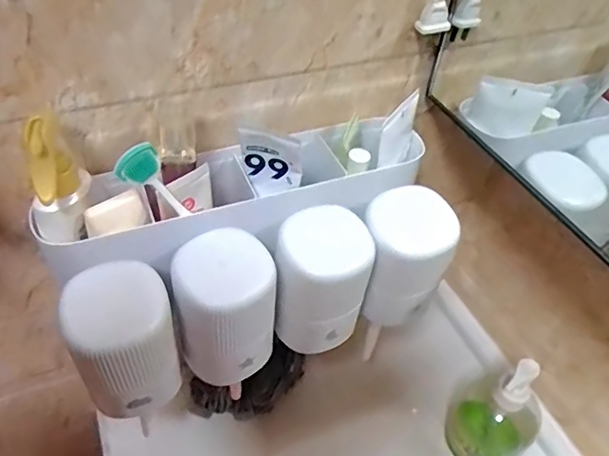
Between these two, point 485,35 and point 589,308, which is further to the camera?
point 589,308

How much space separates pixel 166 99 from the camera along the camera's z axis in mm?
362

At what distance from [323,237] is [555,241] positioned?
0.28 metres

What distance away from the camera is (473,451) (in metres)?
0.56

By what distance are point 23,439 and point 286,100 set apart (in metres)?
0.48

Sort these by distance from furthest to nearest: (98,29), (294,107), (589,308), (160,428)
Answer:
(160,428)
(589,308)
(294,107)
(98,29)

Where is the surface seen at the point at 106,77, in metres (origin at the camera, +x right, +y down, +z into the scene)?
(-0.131, -0.100, 0.337)

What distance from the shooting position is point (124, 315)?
1.046 ft

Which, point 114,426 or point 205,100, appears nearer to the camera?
point 205,100

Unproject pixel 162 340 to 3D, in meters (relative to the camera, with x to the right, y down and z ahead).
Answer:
(-0.092, 0.072, 0.335)

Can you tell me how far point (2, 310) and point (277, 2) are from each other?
334 millimetres

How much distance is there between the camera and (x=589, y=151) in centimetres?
46.6

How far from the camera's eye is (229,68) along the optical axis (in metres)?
0.37

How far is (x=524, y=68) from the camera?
1.598 ft

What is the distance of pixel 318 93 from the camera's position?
417 millimetres

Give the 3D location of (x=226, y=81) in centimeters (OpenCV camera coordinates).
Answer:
(-5.7, -10.7, 37.7)

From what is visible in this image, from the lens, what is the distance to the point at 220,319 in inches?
13.51

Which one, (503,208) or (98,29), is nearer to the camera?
(98,29)

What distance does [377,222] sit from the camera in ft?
1.29

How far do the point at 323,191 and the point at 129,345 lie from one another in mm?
181

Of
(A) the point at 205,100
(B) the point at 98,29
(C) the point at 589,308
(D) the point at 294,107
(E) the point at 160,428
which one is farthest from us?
(E) the point at 160,428

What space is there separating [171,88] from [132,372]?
0.636ft

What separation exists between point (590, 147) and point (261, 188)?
0.29 metres
